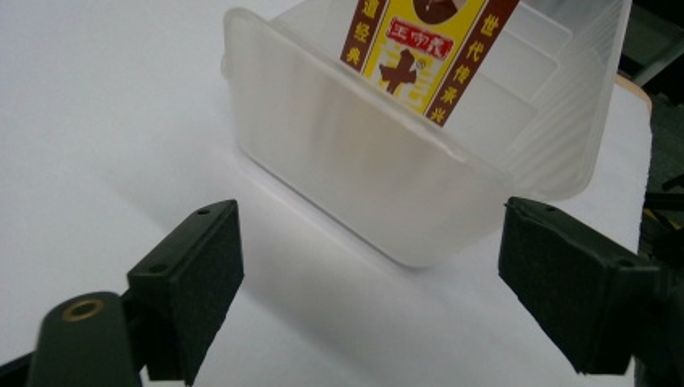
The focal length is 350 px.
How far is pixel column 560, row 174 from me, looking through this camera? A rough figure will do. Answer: 12 cm
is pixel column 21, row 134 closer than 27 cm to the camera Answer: yes
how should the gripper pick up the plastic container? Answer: Grip it gently by a side wall or the rim and keep it level so nothing inside falls out.
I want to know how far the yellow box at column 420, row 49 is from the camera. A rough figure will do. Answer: 15 cm
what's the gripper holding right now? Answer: Nothing, the jaws are open and empty.
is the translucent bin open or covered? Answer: open at the top
